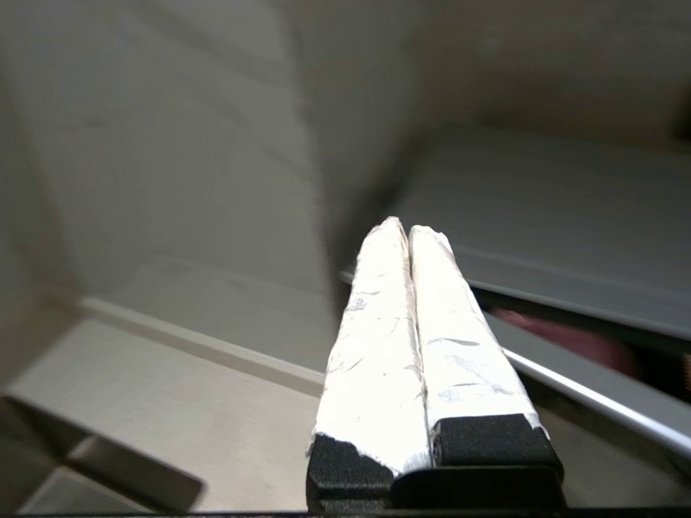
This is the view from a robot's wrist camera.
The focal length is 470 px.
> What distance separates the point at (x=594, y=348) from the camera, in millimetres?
376 millimetres
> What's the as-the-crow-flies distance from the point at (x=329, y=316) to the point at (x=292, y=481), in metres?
0.206 metres
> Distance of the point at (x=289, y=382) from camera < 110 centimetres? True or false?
true
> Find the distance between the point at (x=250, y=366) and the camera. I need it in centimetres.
68.5 centimetres
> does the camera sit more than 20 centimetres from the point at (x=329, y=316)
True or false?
true
